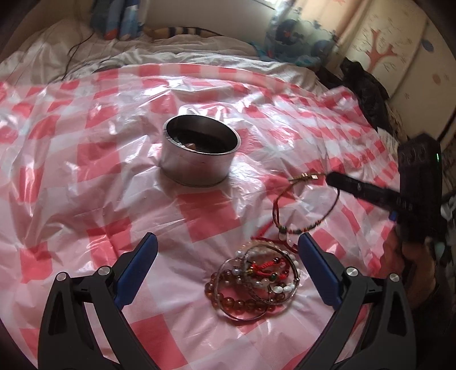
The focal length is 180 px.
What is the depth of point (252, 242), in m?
0.18
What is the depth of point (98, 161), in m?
0.17
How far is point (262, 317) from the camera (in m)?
0.13
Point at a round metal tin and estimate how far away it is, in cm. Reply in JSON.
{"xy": [199, 155], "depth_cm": 17.7}
